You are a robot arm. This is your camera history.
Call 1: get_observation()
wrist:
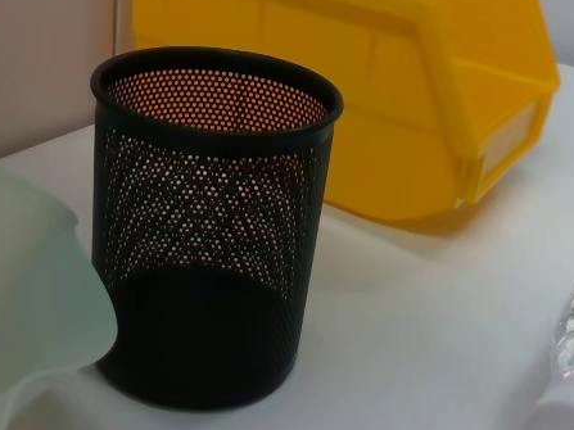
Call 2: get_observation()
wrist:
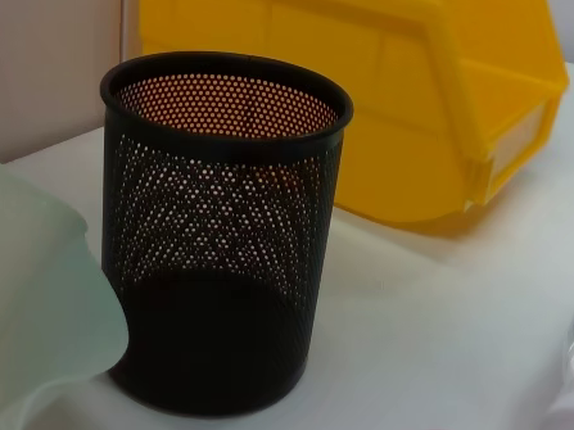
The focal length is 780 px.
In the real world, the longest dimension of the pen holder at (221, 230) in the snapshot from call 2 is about 13.0 centimetres.
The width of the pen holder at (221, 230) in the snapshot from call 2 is 7.6 centimetres.
